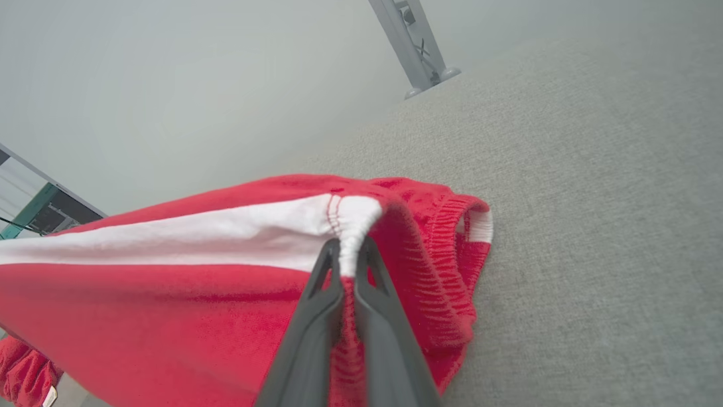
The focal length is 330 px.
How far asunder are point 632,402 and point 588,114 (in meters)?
0.17

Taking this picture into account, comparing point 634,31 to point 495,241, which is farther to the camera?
point 634,31

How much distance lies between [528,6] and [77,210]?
1745mm

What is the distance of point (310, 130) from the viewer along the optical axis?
29.04 inches

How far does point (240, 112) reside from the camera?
71.7cm

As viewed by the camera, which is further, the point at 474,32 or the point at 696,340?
the point at 474,32

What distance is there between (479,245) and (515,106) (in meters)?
0.14

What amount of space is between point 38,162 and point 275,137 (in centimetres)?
70.3

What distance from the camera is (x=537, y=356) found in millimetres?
143

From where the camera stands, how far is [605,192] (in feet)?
0.58

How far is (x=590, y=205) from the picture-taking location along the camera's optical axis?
0.576 ft

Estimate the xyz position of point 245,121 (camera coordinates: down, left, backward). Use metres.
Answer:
(-0.186, 0.263, -0.730)

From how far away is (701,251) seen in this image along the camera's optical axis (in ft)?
0.45

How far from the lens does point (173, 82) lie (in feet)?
2.23

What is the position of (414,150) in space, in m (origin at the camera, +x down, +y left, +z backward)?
(-0.046, -0.045, -0.290)

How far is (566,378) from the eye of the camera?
0.13 metres

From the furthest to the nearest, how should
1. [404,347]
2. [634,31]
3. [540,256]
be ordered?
[634,31]
[540,256]
[404,347]

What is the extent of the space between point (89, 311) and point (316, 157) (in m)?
0.28

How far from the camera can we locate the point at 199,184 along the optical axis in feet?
2.83

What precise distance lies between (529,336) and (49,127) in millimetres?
1086

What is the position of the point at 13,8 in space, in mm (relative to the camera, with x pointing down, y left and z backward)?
(-384, 680, -580)

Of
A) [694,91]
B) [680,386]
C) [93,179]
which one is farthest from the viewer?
[93,179]

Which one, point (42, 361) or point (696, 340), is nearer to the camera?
point (696, 340)
